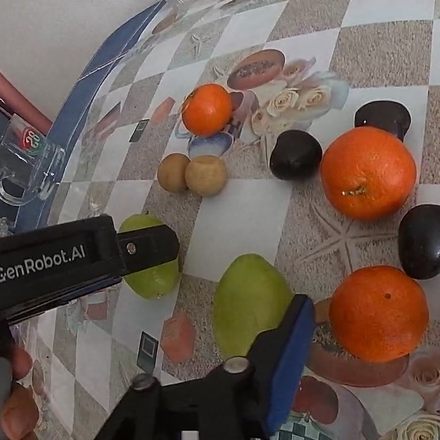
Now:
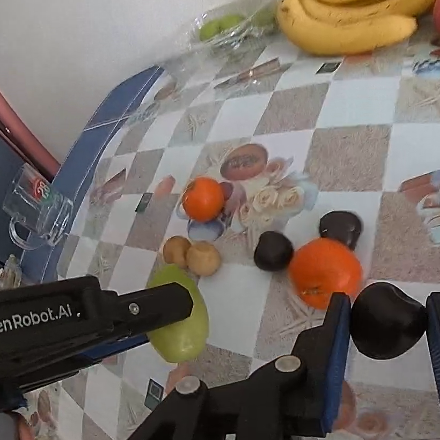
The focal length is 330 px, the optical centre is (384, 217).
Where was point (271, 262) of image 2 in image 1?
[293, 166]
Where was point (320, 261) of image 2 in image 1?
[362, 152]
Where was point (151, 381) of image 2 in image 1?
[144, 335]
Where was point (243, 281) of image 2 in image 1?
[257, 197]
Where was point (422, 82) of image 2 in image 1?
out of view
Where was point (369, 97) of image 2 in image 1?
out of view
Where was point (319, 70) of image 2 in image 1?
out of view
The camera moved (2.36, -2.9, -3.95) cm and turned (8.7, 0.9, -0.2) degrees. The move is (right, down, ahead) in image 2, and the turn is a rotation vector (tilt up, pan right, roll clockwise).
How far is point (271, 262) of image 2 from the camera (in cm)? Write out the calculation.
Same point in image 1: (293, 166)
Lens distortion: too large to triangulate
Estimated depth ≈ 19.5 cm
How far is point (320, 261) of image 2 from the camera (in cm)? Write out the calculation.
Same point in image 1: (362, 152)
Lens distortion: small
Corrected for the turn = (362, 152) rotated by (-8.7, -0.9, 0.2) degrees = (357, 203)
Parallax in y = 203 - 261 = -58 px
Pixels from centre = 203 - 217 = -14 px
Depth = (focal length · move down - pixels from centre · move ahead) / parallax = (330 · (-2.9) - (-14) · (-3.95)) / (-58) = (-957 - 55.3) / (-58) = -1012.3 / (-58) = 17.5 cm
